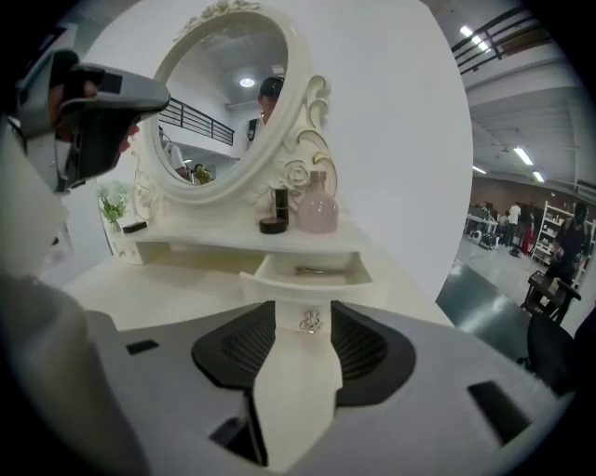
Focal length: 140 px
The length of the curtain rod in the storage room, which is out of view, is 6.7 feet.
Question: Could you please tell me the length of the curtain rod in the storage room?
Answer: 6.7 feet.

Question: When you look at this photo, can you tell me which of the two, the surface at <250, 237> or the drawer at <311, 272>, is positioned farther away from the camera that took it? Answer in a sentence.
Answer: Depth comparison of the surface at <250, 237> and the drawer at <311, 272>: the farther is the drawer at <311, 272>.

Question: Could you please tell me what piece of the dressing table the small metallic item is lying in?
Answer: In the open drawer.

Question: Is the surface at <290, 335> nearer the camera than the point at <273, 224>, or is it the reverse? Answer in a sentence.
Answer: When the surface at <290, 335> and the point at <273, 224> are compared by distance to the camera, the closer is the surface at <290, 335>.

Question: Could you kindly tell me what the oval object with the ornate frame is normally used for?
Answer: Looking at one's reflection.

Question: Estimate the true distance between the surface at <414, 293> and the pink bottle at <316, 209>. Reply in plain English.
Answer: Straight-line distance, the surface at <414, 293> to the pink bottle at <316, 209>: 239 millimeters.

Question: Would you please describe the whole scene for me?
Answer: A gripper with black pads is in front of a cream-coloured dressing table with an ornate oval mirror, an open drawer and a few small items on its shelf, including a pink bottle. Behind it is a white wall, and to the right is a large indoor space with ceiling lights, shelves and several people.

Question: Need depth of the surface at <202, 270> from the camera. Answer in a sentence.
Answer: Along the camera's viewing axis, the surface at <202, 270> is 280 millimeters out.

